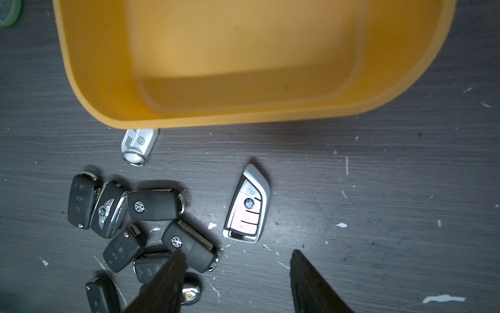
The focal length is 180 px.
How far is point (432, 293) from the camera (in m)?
0.165
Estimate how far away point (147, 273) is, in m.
0.206
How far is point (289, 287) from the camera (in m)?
0.194
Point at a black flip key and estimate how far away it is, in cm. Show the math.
Pixel: (86, 187)
Edges: (73, 225), (90, 173)
Size in pixels = sqrt((90 - 73)^2 + (225 - 173)^2) = 55 px
Actual size ≈ 6.6 cm
Distance from the camera = focal length * actual size / size in pixels = 180 * 6.6 / 55 = 21.6 cm
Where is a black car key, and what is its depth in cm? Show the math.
Pixel: (125, 246)
Edges: (114, 238), (134, 258)
Size in pixels = sqrt((134 - 114)^2 + (258 - 238)^2) = 28 px
Actual size ≈ 3.5 cm
Distance from the camera = focal length * actual size / size in pixels = 180 * 3.5 / 28 = 22.5 cm
